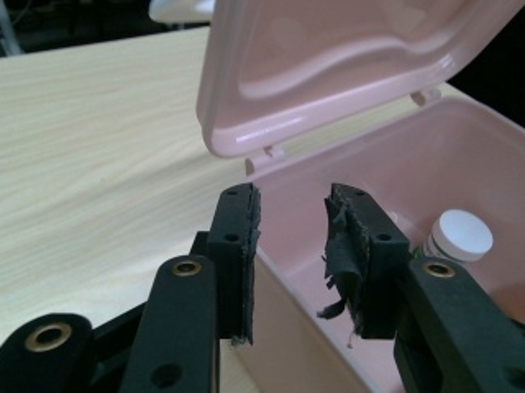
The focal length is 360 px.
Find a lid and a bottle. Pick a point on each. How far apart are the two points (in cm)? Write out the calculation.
Lid: at (312, 61), depth ≈ 18.2 cm
Bottle: at (458, 241), depth ≈ 25.9 cm
Gap across the image ≈ 15.6 cm
Depth gap = 25.9 - 18.2 = 7.7 cm
Distance = sqrt(gap across the image^2 + depth gap^2) = sqrt(15.6^2 + 7.7^2) = 17.4 cm
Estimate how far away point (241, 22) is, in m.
0.134
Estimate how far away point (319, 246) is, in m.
0.292
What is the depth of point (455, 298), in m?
0.061
